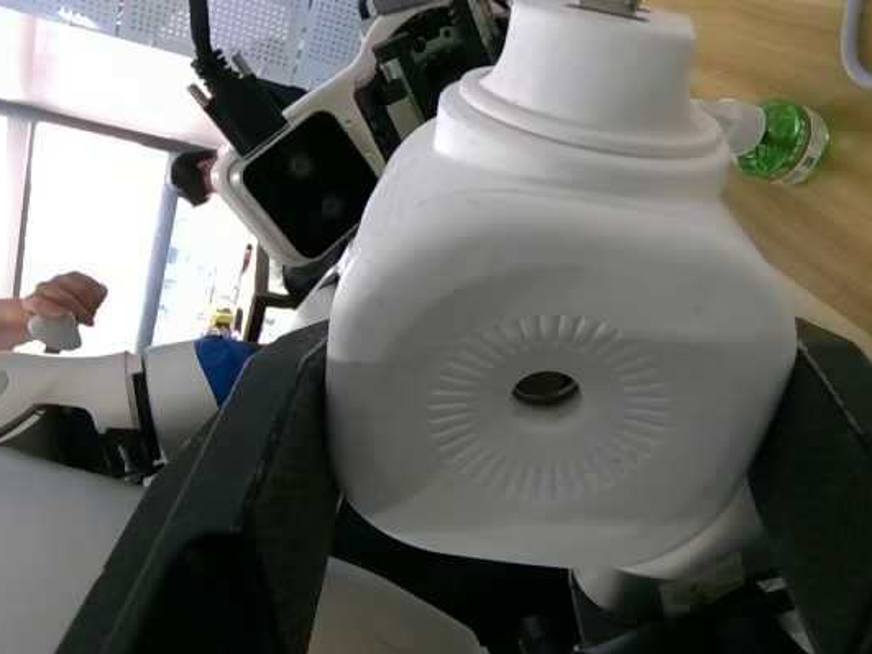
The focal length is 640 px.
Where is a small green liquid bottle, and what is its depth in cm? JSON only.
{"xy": [792, 148], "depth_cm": 35.0}
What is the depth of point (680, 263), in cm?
7.0
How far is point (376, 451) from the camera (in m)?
0.082
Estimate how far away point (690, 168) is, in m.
0.073
